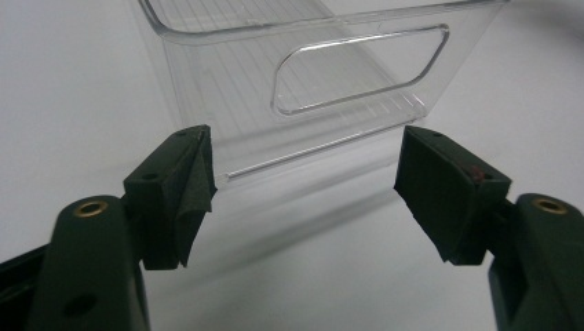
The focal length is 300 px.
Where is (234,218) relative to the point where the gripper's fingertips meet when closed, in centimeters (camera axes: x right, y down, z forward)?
(-3.1, 2.9, 3.2)

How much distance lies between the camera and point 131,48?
0.199 metres

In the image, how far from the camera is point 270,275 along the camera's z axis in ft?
0.416

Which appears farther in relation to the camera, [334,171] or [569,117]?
[569,117]

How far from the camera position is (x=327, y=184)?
158 millimetres

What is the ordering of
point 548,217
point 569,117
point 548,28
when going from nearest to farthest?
1. point 548,217
2. point 569,117
3. point 548,28

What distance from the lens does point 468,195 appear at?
0.076 meters

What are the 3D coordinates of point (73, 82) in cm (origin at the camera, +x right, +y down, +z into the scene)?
(-12.9, -4.9, 17.5)

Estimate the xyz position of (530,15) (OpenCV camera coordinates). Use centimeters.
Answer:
(26.3, -16.6, 32.8)

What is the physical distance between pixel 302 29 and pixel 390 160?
10.4 centimetres

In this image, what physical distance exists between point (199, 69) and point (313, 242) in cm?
8.8

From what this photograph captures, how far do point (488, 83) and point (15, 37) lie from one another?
335mm

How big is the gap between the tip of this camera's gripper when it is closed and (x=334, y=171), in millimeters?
59

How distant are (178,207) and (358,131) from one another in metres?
0.128

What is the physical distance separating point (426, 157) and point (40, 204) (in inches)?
6.21

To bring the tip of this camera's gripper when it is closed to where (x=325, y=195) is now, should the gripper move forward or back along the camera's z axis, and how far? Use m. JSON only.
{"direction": "forward", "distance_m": 0.046}

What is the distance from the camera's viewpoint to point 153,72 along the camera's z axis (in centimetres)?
18.8

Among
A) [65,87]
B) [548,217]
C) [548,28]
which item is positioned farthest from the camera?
[548,28]

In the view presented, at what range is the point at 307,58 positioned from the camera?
8.61 inches

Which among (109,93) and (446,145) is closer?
(446,145)

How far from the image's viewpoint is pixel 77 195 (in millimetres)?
135

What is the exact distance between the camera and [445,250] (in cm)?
8.6

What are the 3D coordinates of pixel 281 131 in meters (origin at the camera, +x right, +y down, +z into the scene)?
(-0.006, -0.020, 0.174)

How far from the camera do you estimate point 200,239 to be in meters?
0.132

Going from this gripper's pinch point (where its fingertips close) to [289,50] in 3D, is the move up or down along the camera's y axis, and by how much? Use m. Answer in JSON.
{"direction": "up", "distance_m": 0.035}

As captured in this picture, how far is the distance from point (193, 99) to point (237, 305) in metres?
0.080

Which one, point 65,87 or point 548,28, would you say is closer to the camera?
point 65,87
